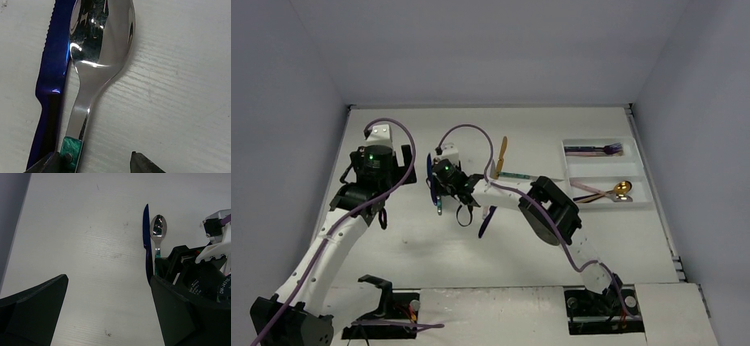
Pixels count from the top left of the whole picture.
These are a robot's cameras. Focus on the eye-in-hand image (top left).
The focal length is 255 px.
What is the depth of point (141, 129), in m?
0.154
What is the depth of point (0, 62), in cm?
17.5
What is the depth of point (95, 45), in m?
0.145
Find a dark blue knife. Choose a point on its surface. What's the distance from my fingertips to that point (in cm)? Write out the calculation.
Where the fingertips would meet: pixel (94, 158), depth ≈ 14.9 cm
Dark blue knife: pixel (59, 52), depth ≈ 16.4 cm
Forward = object depth - fingertip depth = 16.4 - 14.9 = 1.5 cm
Right of the fingertips ≈ -2.3 cm
Down from the fingertips ≈ -6.6 cm
Distance = sqrt(forward^2 + right^2 + down^2) = sqrt(1.5^2 + (-2.3)^2 + (-6.6)^2) = 7.1 cm
